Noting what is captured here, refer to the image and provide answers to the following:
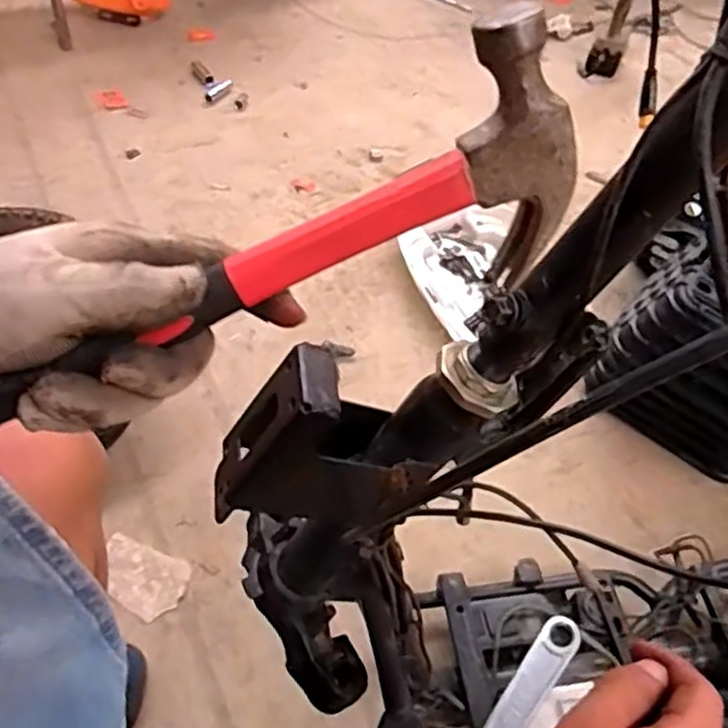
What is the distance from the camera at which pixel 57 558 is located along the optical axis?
0.451 meters

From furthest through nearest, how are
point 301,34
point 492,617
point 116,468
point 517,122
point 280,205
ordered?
1. point 301,34
2. point 280,205
3. point 116,468
4. point 492,617
5. point 517,122

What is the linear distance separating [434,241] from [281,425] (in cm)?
110.0

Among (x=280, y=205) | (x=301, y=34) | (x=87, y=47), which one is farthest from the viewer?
(x=301, y=34)

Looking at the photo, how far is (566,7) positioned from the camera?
2392mm

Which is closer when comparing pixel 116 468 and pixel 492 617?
pixel 492 617

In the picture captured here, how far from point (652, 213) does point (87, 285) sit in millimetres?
222

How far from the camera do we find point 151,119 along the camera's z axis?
168.2cm

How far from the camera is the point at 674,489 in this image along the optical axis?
1132 mm

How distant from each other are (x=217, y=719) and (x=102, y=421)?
2.166ft

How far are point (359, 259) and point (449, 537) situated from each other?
58.2 centimetres

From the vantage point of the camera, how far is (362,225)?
0.289m

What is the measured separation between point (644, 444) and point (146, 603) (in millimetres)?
786

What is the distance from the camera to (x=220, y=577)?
0.937m

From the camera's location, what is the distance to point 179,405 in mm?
1105

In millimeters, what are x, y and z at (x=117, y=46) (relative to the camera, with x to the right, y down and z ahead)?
(-631, -805, 1849)

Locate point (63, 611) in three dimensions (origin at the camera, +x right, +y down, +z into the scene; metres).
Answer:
(-0.195, 0.161, 0.460)

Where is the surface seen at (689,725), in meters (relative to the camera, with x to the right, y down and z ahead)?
(0.150, 0.167, 0.340)

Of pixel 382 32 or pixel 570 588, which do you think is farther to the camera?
pixel 382 32

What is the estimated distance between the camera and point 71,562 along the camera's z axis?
1.502 ft

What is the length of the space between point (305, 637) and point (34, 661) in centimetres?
18.8

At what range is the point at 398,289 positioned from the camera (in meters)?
1.366

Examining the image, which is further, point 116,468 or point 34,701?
point 116,468
